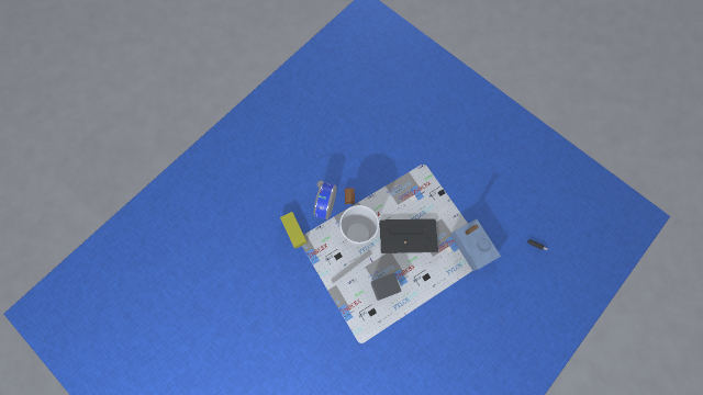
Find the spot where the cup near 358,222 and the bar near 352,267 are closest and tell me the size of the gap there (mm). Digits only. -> 18
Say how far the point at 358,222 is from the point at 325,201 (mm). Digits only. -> 110
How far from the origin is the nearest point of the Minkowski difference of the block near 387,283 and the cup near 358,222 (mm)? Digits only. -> 82
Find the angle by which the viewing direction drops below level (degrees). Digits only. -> 74
